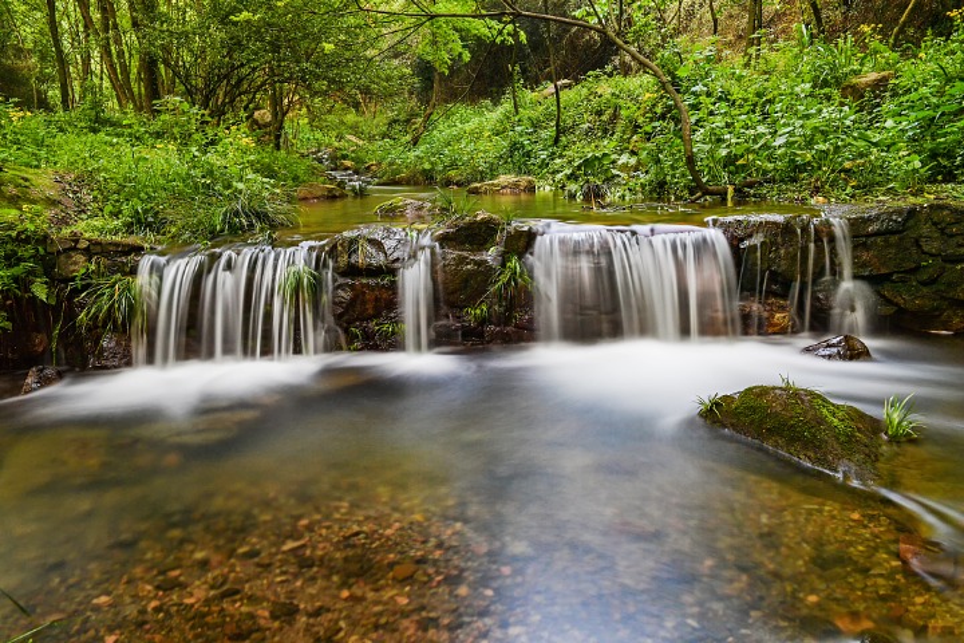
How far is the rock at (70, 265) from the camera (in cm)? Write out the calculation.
Edges: (55, 262), (89, 262)
Physical span ≈ 34.5 cm
Span in the image = 89 - 55 = 34 px
Focal length ≈ 550 px
Depth = focal length * physical span / span in the image = 550 * 34.5 / 34 = 558.1 cm
